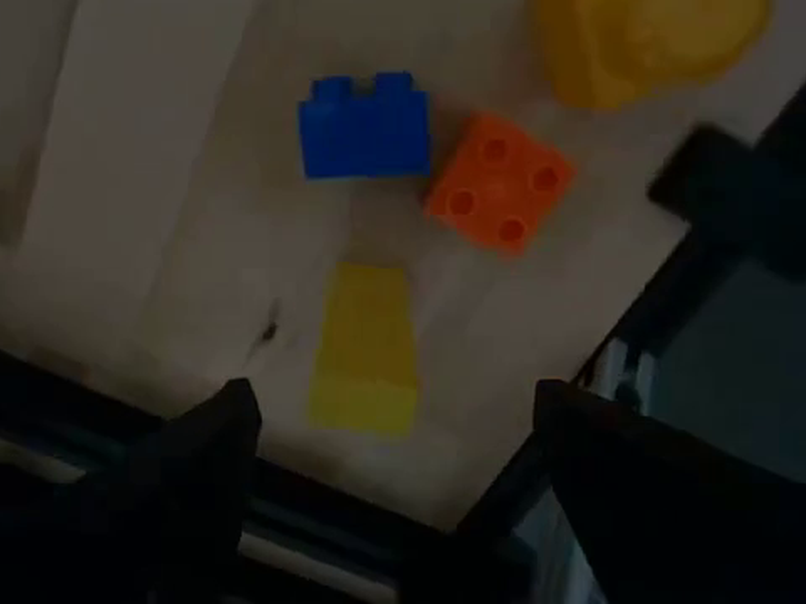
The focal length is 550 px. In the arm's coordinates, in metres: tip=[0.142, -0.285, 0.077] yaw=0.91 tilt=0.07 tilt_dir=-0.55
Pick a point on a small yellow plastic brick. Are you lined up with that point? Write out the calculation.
Small yellow plastic brick: at (366, 348)
Going straight down, the gripper lands at: (395, 355)
Offset right in the image ≈ -0.007 m
Offset up in the image ≈ -0.001 m
Image right, in the arm's axes = (cos(yaw), sin(yaw)) = (cos(0.91), sin(0.91)) = (0.614, 0.790)
Image up, in the arm's axes = (-sin(yaw), cos(yaw)) = (-0.790, 0.614)
Move = offset right × image right + offset up × image up = -0.007 × (0.614, 0.790) + (-0.001) × (-0.790, 0.614) = (-0.004, -0.006) m
New position = tip + move = (0.142, -0.285) + (-0.004, -0.006) = (0.138, -0.291) m
Distance to move = √((-0.004)² + (-0.006)²) = 0.007 m
Lined up (within 0.02 m)? 0.007 < 0.02, so yes
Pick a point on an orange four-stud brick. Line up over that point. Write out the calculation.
Orange four-stud brick: at (497, 180)
Going straight down, the gripper lands at: (395, 355)
Offset right in the image ≈ 0.030 m
Offset up in the image ≈ 0.033 m
Image right, in the arm's axes = (cos(yaw), sin(yaw)) = (cos(0.91), sin(0.91)) = (0.614, 0.790)
Image up, in the arm's axes = (-sin(yaw), cos(yaw)) = (-0.790, 0.614)
Move = offset right × image right + offset up × image up = 0.030 × (0.614, 0.790) + 0.033 × (-0.790, 0.614) = (-0.008, 0.044) m
New position = tip + move = (0.142, -0.285) + (-0.008, 0.044) = (0.134, -0.241) m
Distance to move = √((-0.008)² + 0.044²) = 0.045 m
Lined up before moving (within 0.02 m)? 0.045 ≥ 0.02, so no
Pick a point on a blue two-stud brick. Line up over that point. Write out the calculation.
Blue two-stud brick: at (363, 126)
Going straight down, the gripper lands at: (395, 355)
Offset right in the image ≈ -0.007 m
Offset up in the image ≈ 0.048 m
Image right, in the arm's axes = (cos(yaw), sin(yaw)) = (cos(0.91), sin(0.91)) = (0.614, 0.790)
Image up, in the arm's axes = (-sin(yaw), cos(yaw)) = (-0.790, 0.614)
Move = offset right × image right + offset up × image up = -0.007 × (0.614, 0.790) + 0.048 × (-0.790, 0.614) = (-0.042, 0.024) m
New position = tip + move = (0.142, -0.285) + (-0.042, 0.024) = (0.100, -0.261) m
Distance to move = √((-0.042)² + 0.024²) = 0.048 m
Lined up before moving (within 0.02 m)? 0.048 ≥ 0.02, so no
